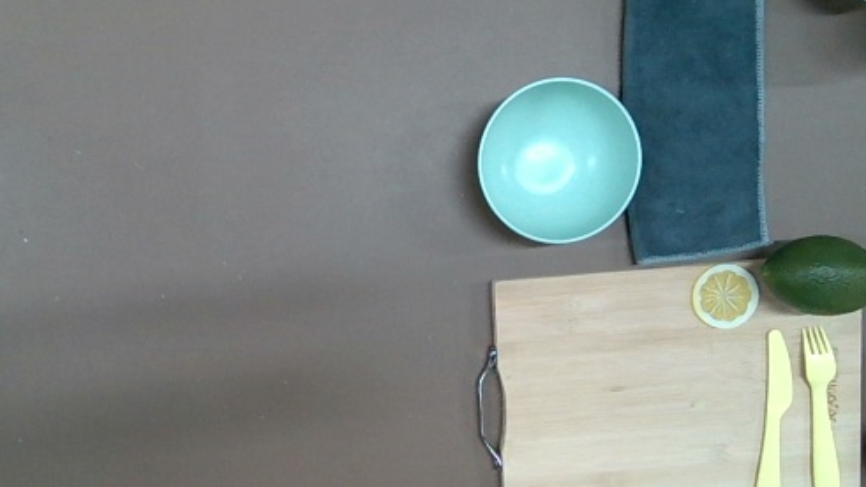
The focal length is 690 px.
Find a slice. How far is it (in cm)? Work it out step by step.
Location: (727, 293)
Opposite edges: (702, 319), (748, 273)
Apparent size = √((748 − 702)² + (319 − 273)²) = 65 px
Actual size ≈ 5.7 cm
Depth = focal length × actual size / apparent size = 690 × 5.7 / 65 = 60.5 cm
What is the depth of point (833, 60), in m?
0.586
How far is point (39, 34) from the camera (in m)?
0.597
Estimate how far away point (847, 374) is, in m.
0.606
